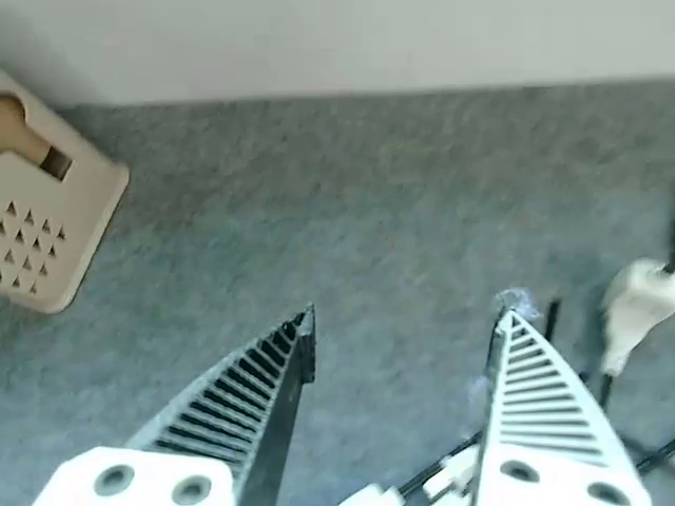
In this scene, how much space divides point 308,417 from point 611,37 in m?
0.322

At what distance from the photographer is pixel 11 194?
1.116 ft

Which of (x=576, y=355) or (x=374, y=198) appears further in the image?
(x=374, y=198)

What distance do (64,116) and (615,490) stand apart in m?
0.561

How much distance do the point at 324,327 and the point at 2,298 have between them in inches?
11.47

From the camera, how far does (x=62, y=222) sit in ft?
1.253

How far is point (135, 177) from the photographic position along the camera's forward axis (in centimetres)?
43.9

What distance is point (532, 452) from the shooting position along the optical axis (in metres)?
0.076

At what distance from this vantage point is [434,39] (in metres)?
0.338

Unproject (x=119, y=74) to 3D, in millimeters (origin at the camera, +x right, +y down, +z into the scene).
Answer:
(-193, -159, 424)

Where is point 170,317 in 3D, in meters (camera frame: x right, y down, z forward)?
(-0.130, 0.050, 0.370)

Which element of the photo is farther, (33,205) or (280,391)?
(33,205)

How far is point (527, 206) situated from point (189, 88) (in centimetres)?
30.5

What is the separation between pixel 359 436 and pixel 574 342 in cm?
14.8

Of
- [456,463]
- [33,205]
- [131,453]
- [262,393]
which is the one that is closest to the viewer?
[131,453]

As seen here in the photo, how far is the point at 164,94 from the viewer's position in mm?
443

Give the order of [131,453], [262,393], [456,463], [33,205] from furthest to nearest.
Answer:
[33,205], [456,463], [262,393], [131,453]

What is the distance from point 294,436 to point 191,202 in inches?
8.49

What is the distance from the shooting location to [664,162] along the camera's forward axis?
13.12 inches

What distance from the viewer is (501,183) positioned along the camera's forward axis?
1.162 ft

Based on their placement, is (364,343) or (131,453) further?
(364,343)

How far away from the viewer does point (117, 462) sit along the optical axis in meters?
0.074

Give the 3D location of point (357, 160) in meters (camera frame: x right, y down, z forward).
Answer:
(0.016, -0.076, 0.391)
